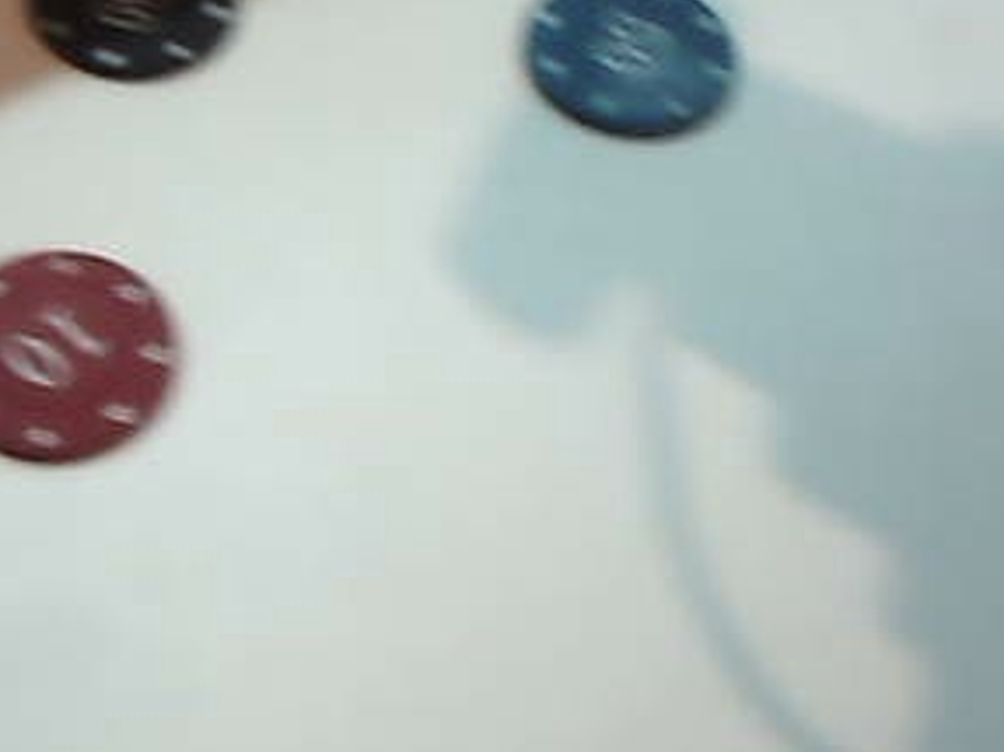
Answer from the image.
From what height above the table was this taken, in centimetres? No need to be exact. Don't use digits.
twenty centimetres

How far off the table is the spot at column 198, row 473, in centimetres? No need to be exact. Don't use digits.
zero centimetres

